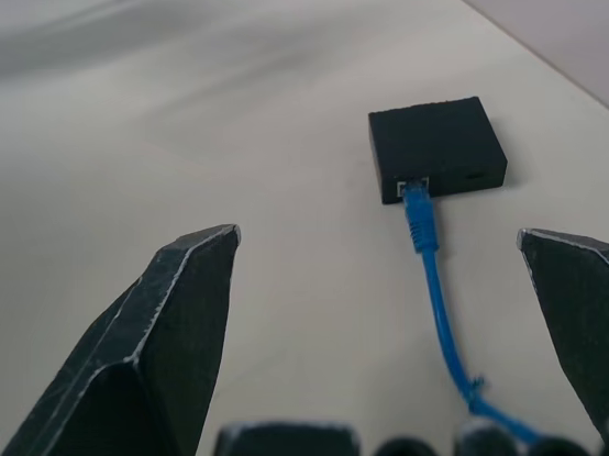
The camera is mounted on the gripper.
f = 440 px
the small black box at (438, 143) range from camera = 19cm
the small black box at (438, 143) width = 5cm
